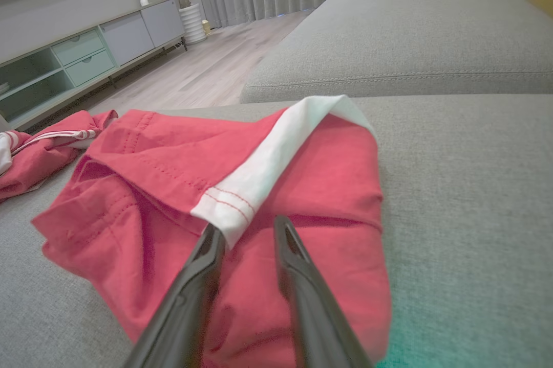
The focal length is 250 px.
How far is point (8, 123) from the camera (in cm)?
155.1
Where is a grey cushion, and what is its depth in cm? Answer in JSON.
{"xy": [371, 47], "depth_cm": 41.1}
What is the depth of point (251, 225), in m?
0.11
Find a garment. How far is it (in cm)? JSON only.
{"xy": [174, 173], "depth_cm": 11.9}
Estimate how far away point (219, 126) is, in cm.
16.0
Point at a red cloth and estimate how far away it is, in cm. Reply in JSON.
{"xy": [44, 155], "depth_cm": 26.9}
